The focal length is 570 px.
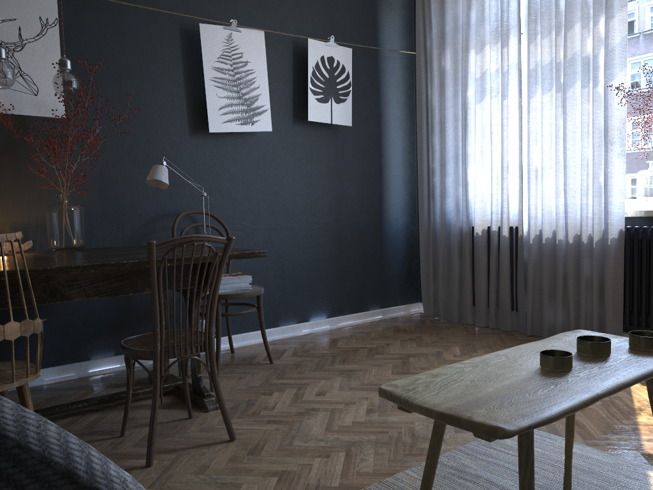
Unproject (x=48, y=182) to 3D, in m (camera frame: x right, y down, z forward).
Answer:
(-1.41, -0.36, 2.86)

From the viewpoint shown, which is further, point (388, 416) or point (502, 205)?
point (502, 205)

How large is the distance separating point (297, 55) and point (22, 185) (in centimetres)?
203

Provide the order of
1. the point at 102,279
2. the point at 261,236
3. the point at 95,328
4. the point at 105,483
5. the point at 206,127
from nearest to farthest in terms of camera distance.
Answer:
1. the point at 105,483
2. the point at 102,279
3. the point at 95,328
4. the point at 206,127
5. the point at 261,236

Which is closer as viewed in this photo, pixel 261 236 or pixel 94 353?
pixel 94 353

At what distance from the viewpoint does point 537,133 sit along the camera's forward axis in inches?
146

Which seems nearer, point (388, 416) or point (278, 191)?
point (388, 416)

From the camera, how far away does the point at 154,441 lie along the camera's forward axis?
2.02 metres

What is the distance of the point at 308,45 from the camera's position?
12.9 feet

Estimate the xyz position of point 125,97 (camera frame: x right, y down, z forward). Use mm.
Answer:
(-1173, -913, 3295)

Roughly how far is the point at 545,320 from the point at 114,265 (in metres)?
2.78

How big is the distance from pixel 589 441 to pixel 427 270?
2498mm

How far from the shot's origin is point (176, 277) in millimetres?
2479

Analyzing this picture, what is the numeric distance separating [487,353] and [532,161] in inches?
51.0

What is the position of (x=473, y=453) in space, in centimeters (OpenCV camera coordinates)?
(53, 72, 203)

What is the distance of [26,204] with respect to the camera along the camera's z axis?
9.85ft

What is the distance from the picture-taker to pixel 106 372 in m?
3.26

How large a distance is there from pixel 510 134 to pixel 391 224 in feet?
3.94

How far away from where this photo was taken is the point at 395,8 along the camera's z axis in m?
4.59

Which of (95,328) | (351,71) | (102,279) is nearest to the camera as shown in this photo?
(102,279)

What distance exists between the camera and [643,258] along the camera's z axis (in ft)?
10.7

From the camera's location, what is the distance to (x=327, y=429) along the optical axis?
231 centimetres

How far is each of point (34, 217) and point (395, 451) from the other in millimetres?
2249
